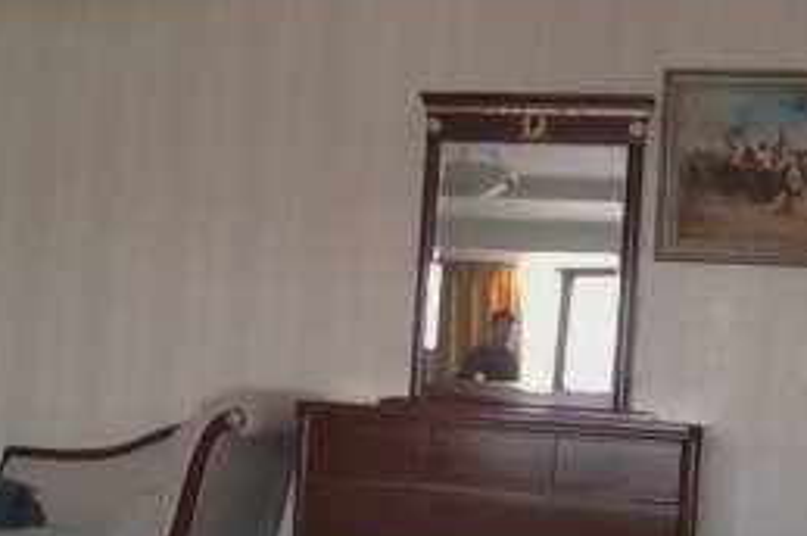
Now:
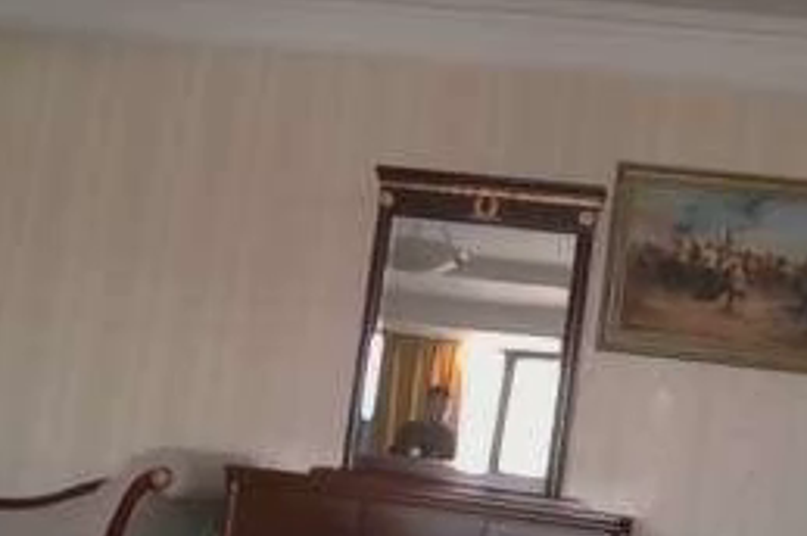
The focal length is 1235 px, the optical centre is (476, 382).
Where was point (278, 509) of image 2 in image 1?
[350, 441]
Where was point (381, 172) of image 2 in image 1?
[427, 99]
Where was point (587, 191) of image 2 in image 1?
[635, 101]
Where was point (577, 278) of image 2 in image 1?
[631, 191]
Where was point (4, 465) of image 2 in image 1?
[81, 418]
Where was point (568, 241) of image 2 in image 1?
[619, 154]
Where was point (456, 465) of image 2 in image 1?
[522, 386]
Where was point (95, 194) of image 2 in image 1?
[145, 144]
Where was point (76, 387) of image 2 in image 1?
[143, 337]
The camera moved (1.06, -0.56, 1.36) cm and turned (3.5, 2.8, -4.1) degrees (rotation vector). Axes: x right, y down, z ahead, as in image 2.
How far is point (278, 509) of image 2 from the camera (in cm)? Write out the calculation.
Same point in image 1: (350, 441)
Lens distortion: small
Without the rotation = (350, 441) rotated by (-3.5, -2.8, 4.1) degrees = (281, 506)
Shift in x = 281 - 278 = 3 px, too small to triangulate
Depth by eye ≈ 336.9 cm
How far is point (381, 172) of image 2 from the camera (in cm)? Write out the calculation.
Same point in image 1: (427, 99)
Lens distortion: small
Without the rotation = (427, 99) rotated by (-3.5, -2.8, 4.1) degrees = (385, 172)
Shift in x = 385 - 381 = 4 px, too small to triangulate
Depth by eye ≈ 376.6 cm
